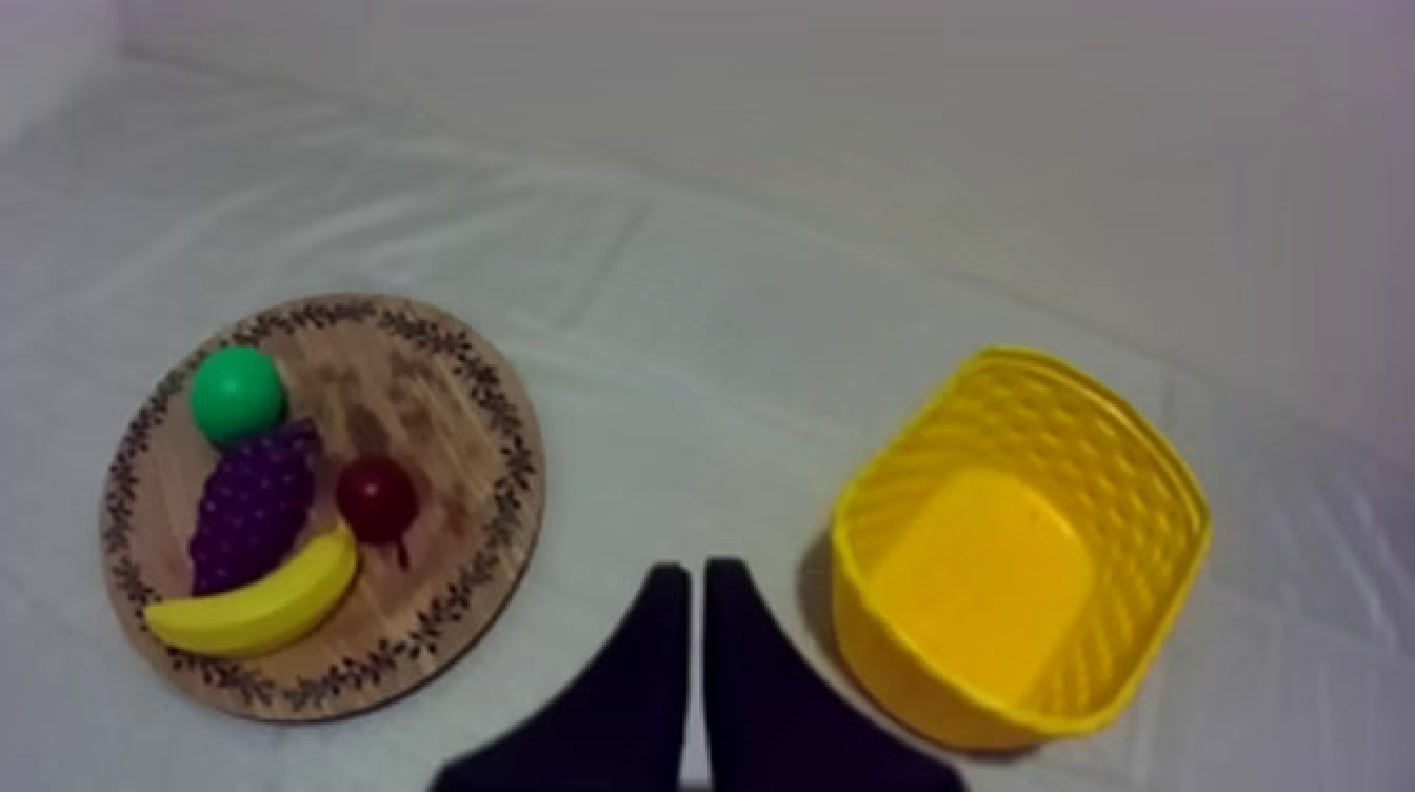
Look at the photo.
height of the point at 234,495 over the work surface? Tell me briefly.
Measured up from the work surface, the point at 234,495 is at 4.5 centimeters.
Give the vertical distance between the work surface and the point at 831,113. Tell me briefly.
Measured up from the work surface, the point at 831,113 is at 9.8 centimeters.
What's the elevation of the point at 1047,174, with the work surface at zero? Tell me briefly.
Measured up from the work surface, the point at 1047,174 is at 11.1 centimeters.
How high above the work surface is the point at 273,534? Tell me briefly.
Measured up from the work surface, the point at 273,534 is at 2.6 centimeters.
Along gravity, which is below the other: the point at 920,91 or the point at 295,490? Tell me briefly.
Of the point at 920,91 and the point at 295,490, the point at 295,490 is lower.
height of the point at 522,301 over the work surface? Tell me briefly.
The point at 522,301 is 0.0 centimeters above the work surface.
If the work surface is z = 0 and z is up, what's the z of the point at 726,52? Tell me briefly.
Measured up from the work surface, the point at 726,52 is at 12.4 centimeters.
